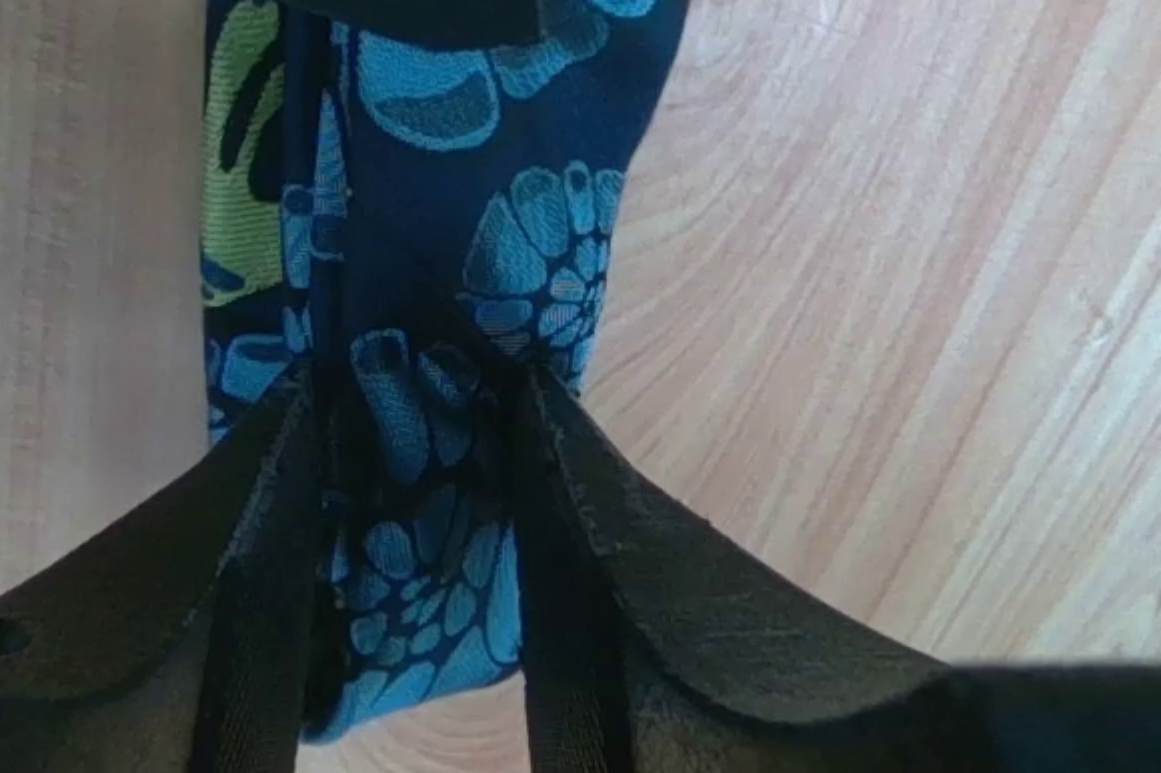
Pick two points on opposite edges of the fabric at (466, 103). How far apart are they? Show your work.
True span: about 4.5 cm
Endpoints: (207, 37), (636, 147)
Span in pixels = sqrt((636 - 207)^2 + (147 - 37)^2) = 443 px
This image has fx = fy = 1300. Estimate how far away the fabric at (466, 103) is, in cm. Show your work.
Depth = focal length * true span / span in pixels = 1300 * 4.5 / 443 = 13.2 cm
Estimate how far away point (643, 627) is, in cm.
7.6
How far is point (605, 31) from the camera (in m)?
0.124
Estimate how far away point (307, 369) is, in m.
0.139
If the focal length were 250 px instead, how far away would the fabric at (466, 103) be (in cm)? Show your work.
Depth = focal length * true span / span in pixels = 250 * 4.5 / 443 = 2.5 cm
